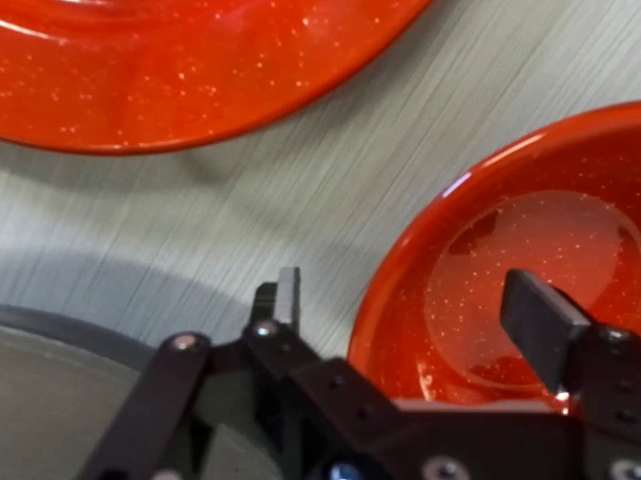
- the surface at x=173, y=399 depth from viewpoint: 94 millimetres
- depth at the surface at x=125, y=127: 152 millimetres
- depth to the surface at x=21, y=150: 176 millimetres
- the counter at pixel x=364, y=161 camera distance: 181 millimetres
- est. distance the surface at x=418, y=71 to the counter at pixel x=364, y=161: 36 millimetres
